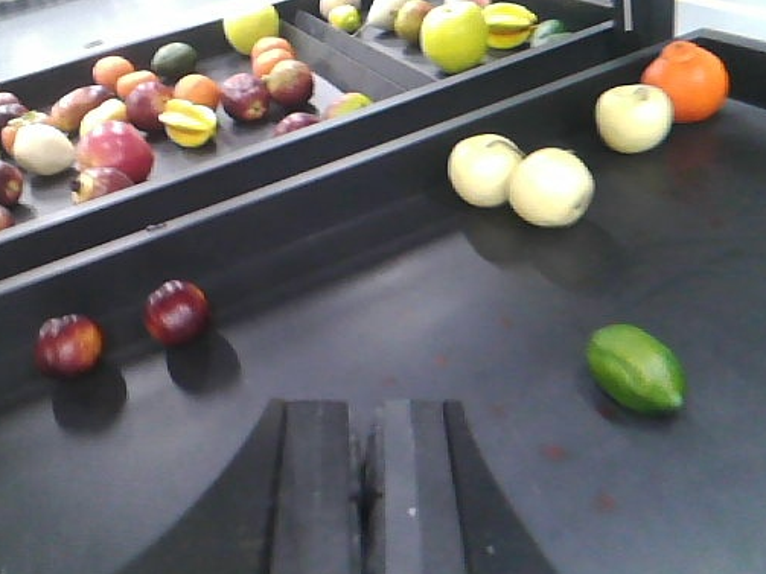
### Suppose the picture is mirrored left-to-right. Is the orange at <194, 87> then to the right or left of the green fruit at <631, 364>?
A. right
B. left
A

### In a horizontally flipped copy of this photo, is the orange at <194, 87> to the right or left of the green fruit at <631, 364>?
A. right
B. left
A

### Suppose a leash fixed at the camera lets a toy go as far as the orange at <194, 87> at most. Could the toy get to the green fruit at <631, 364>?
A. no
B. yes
B

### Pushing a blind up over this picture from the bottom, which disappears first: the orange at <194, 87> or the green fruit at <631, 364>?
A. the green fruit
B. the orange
A

